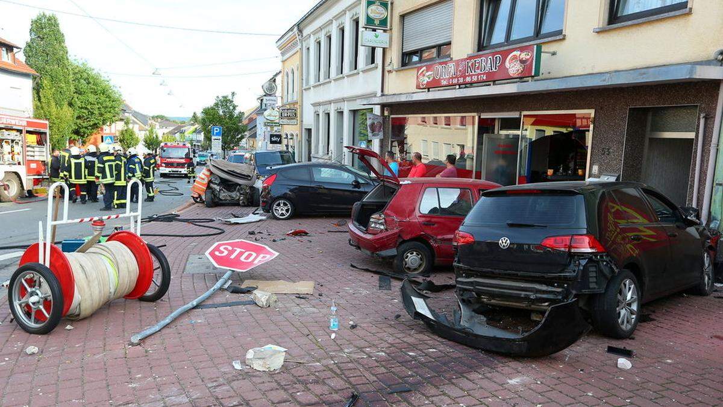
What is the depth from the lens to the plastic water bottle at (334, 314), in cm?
539.1
